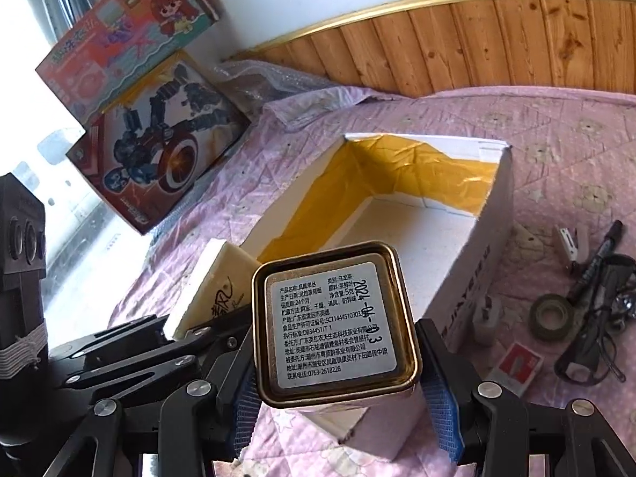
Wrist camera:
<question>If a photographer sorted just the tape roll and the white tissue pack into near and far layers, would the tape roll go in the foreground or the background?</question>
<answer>the background</answer>
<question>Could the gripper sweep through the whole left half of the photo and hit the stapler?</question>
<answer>no</answer>
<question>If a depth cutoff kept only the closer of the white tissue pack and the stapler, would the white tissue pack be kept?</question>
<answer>yes</answer>
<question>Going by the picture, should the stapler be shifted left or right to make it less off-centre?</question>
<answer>left</answer>
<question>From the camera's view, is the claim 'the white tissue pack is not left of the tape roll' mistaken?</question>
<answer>yes</answer>
